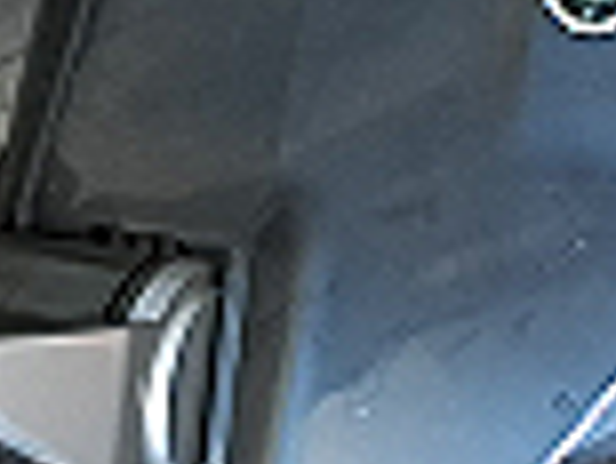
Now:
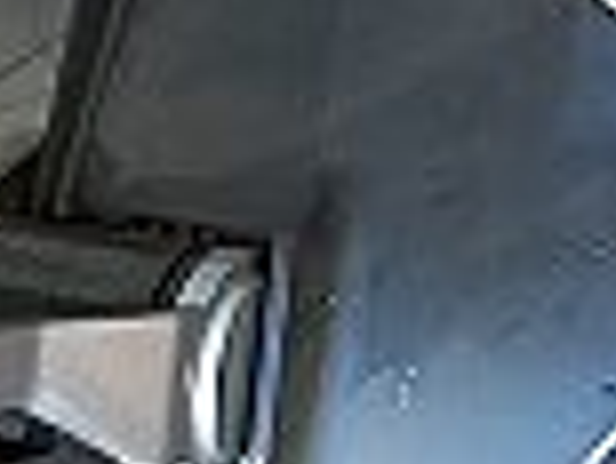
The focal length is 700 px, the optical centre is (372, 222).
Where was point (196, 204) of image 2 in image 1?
[155, 218]
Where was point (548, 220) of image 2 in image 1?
[502, 233]
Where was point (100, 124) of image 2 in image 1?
[60, 136]
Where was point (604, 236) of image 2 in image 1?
[556, 249]
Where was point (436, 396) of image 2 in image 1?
[392, 408]
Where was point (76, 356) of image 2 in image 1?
[21, 372]
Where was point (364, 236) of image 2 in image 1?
[321, 248]
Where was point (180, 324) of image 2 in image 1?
[130, 339]
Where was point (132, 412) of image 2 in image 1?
[80, 427]
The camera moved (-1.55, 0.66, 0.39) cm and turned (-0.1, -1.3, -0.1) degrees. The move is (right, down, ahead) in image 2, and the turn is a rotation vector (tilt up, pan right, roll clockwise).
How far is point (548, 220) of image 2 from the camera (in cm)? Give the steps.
Same point in image 1: (502, 233)
Lens distortion: small
Without the rotation = (502, 233) rotated by (0.1, 1.3, 0.1) degrees = (518, 232)
Parallax in x = 518 - 548 = -30 px
Pixels from centre = 518 - 372 = 146 px
Depth = (focal length * move right - pixels from centre * move ahead) / parallax = (700 * (-1.55) - 146 * 0.39) / (-30) = (-1085 - 56.94) / (-30) = -1141.94 / (-30) = 38.1 cm
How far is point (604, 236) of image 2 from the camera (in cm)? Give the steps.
Same point in image 1: (556, 249)
Lens distortion: small
Without the rotation = (556, 249) rotated by (0.1, 1.3, 0.1) degrees = (573, 248)
Parallax in x = 573 - 604 = -31 px
Pixels from centre = 573 - 372 = 201 px
Depth = (focal length * move right - pixels from centre * move ahead) / parallax = (700 * (-1.55) - 201 * 0.39) / (-31) = (-1085 - 78.39) / (-31) = -1163.39 / (-31) = 37.5 cm
